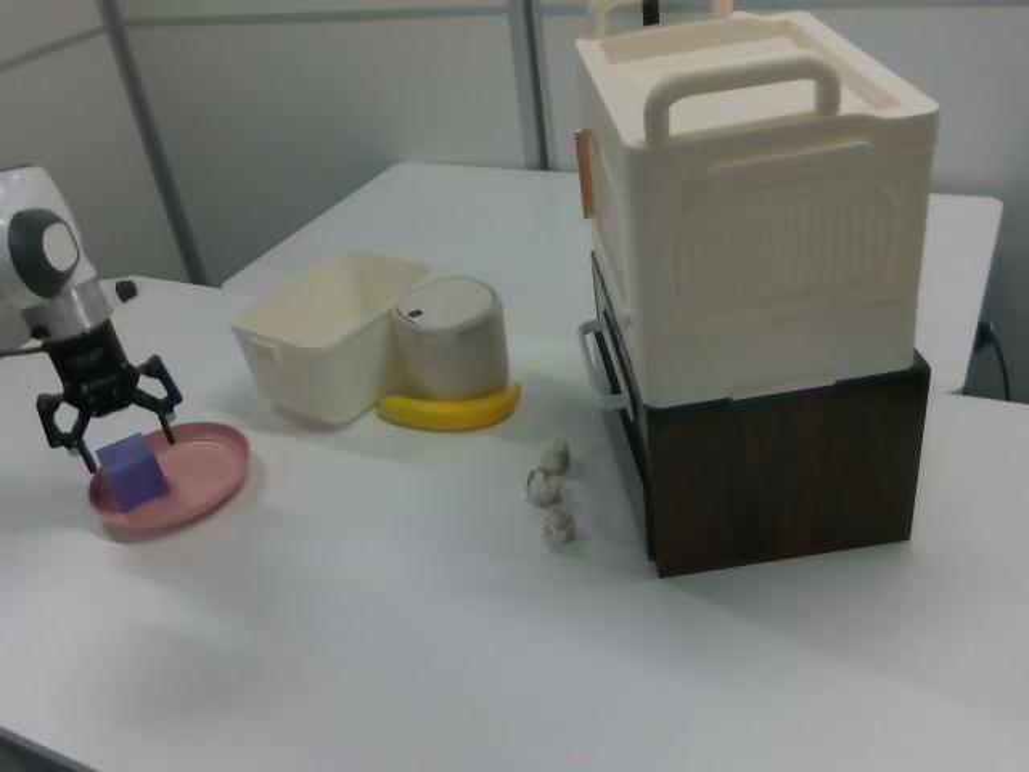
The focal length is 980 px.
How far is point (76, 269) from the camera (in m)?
1.05
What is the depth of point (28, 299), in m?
0.96
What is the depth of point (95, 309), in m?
1.07
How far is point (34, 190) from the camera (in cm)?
100.8
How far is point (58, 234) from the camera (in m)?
0.99
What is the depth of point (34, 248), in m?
0.95
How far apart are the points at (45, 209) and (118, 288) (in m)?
0.13
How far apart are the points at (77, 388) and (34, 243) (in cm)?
21.7
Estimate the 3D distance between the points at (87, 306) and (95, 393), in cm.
11.0
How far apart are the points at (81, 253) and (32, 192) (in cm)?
8.6
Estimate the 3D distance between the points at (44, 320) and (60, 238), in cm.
11.0
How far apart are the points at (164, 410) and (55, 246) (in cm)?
24.8
